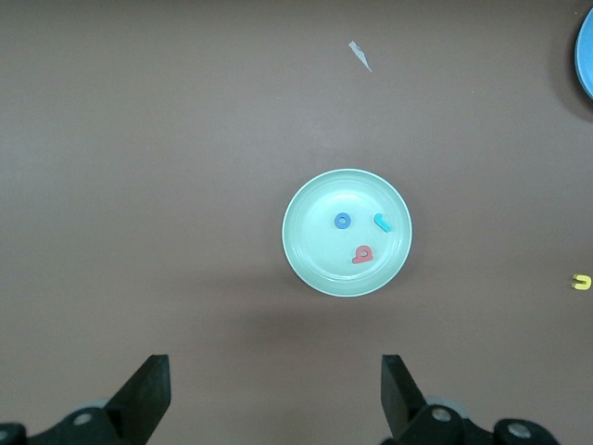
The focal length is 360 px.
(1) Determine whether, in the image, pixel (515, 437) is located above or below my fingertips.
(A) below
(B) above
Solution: (A) below
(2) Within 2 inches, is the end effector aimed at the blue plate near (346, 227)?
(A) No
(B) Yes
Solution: (A) No
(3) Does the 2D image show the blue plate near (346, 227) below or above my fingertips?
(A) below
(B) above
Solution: (B) above
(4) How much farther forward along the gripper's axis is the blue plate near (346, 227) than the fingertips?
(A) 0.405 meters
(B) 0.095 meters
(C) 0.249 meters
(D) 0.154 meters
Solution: (A) 0.405 meters
